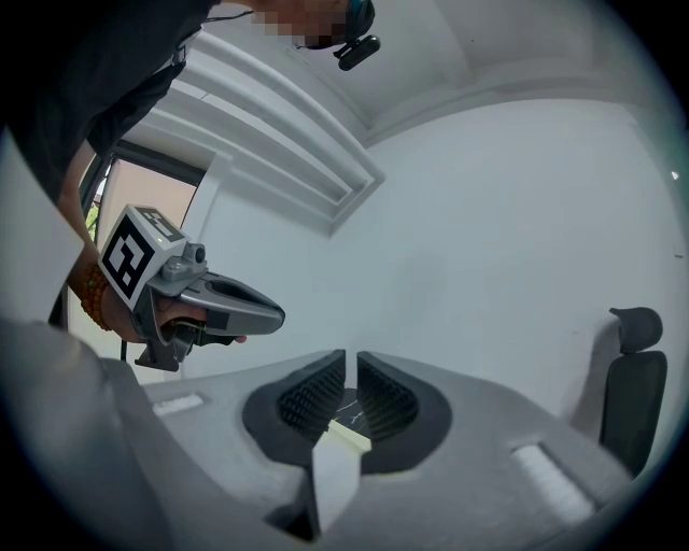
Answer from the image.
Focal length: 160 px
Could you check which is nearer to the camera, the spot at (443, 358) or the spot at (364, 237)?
spot at (443, 358)
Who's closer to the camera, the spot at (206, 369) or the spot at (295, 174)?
spot at (206, 369)
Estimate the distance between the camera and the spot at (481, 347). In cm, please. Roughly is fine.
55
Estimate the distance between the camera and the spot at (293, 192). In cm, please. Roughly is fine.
119
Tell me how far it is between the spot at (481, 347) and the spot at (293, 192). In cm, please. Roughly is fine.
155
